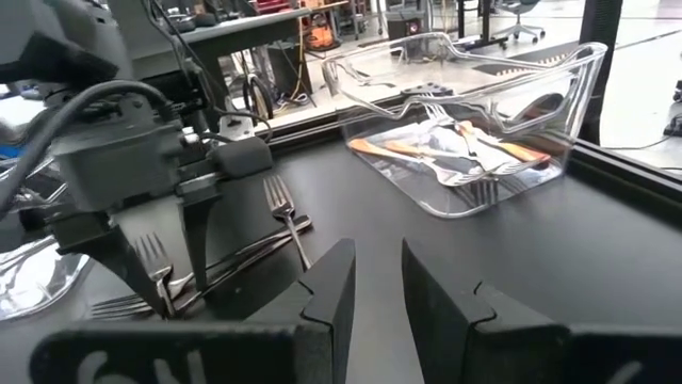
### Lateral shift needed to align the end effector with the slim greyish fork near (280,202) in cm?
Estimate: 8.0 cm left.

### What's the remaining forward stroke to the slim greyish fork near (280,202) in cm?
Around 24.2 cm forward.

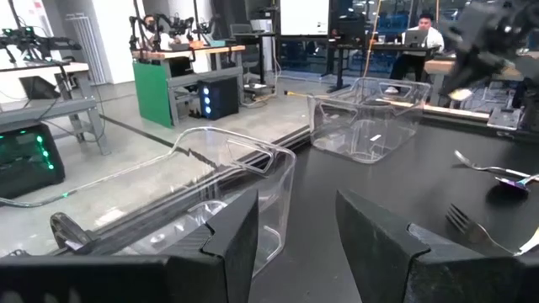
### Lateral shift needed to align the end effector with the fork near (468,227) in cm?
Estimate: 22.2 cm right.

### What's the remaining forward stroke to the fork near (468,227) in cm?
Around 17.5 cm forward.

